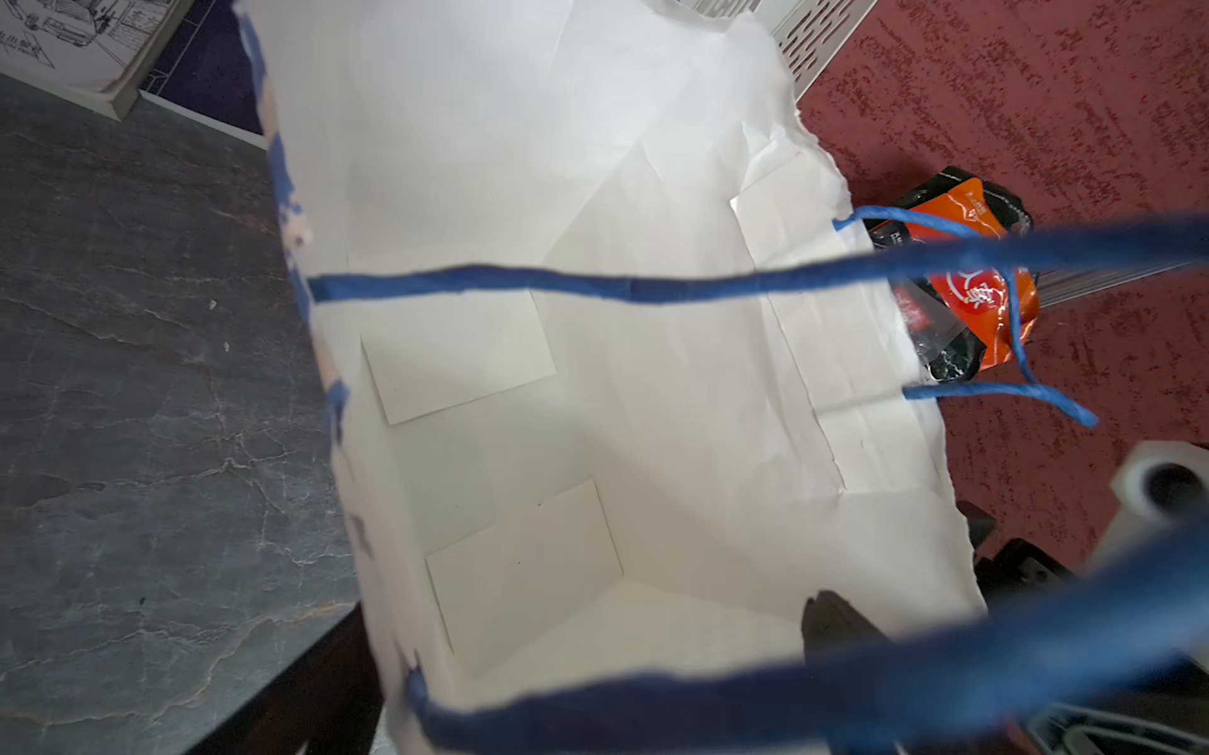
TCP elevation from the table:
26 centimetres
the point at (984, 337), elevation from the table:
18 centimetres
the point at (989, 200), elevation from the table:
22 centimetres
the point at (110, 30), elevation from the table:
2 centimetres
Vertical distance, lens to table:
35 centimetres
